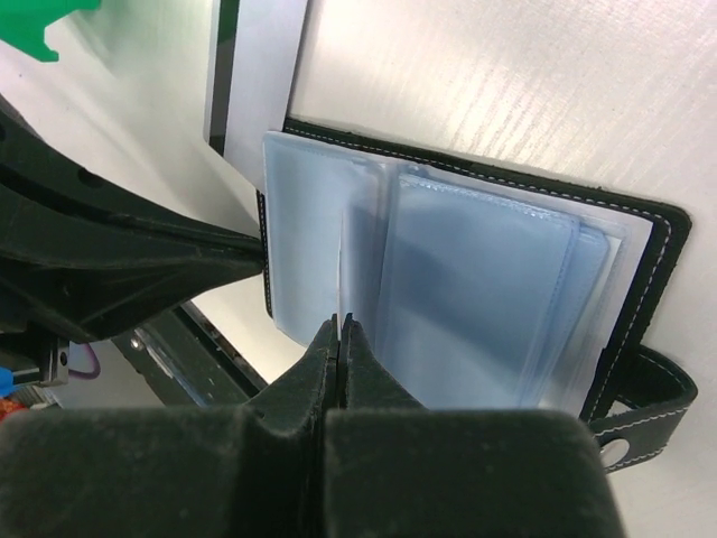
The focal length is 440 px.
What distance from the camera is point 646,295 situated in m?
0.12

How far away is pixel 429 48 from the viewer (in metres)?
0.13

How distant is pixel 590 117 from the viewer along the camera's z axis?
113 millimetres

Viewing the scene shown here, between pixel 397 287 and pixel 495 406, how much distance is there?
0.182 ft

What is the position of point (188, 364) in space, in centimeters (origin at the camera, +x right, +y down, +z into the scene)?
(-13.2, 7.1, 33.4)

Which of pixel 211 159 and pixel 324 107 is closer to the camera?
pixel 324 107

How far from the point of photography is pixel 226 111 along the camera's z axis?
0.20 meters

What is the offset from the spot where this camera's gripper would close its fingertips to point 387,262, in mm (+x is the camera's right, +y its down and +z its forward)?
(16, -23, 16)

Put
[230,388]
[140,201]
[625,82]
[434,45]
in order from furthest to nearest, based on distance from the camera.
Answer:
[230,388] > [140,201] > [434,45] > [625,82]

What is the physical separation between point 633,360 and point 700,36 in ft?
0.28

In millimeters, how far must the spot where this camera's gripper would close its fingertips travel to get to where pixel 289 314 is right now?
68

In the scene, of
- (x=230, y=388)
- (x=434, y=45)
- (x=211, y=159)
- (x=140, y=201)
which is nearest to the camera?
(x=434, y=45)

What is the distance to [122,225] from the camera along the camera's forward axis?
168 mm

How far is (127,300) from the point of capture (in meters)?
0.19

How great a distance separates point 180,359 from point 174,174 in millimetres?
158

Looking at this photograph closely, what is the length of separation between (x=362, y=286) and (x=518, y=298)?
2.43 inches

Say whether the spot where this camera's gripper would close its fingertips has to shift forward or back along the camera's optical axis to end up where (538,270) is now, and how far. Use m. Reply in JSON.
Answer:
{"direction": "back", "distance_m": 0.019}

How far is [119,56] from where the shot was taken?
23.5 centimetres

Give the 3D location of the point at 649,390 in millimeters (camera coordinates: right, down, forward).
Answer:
(84, 35, 126)

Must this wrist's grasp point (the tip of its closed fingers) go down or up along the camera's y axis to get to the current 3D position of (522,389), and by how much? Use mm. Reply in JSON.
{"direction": "down", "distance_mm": 21}

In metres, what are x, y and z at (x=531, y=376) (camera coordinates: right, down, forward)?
(0.056, 0.035, 0.146)

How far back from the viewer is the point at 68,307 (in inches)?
6.68

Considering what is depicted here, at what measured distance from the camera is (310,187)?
0.571 feet

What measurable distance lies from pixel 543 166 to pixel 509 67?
0.03 meters

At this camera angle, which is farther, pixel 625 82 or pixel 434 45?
pixel 434 45

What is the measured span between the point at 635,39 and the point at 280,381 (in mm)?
113

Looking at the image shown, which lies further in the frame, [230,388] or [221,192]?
[230,388]
